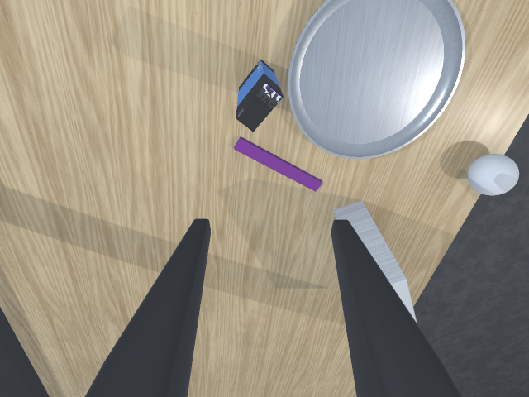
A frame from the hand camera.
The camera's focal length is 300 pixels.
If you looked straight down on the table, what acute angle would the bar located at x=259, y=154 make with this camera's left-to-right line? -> approximately 31 deg
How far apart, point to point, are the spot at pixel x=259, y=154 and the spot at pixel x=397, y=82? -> approximately 143 mm
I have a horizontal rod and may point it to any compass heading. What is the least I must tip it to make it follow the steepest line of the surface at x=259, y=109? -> approximately 0 deg
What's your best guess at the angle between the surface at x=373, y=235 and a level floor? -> approximately 90 deg
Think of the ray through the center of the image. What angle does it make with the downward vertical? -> approximately 33 deg
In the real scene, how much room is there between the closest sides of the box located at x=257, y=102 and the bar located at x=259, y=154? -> approximately 39 mm
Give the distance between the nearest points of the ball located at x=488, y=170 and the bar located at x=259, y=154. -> approximately 151 mm
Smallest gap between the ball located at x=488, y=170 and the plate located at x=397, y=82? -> approximately 71 mm
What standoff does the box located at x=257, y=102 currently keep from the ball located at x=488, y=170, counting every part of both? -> approximately 226 mm
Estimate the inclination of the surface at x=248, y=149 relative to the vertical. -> approximately 89 deg
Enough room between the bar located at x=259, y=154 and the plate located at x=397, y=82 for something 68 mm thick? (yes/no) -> no
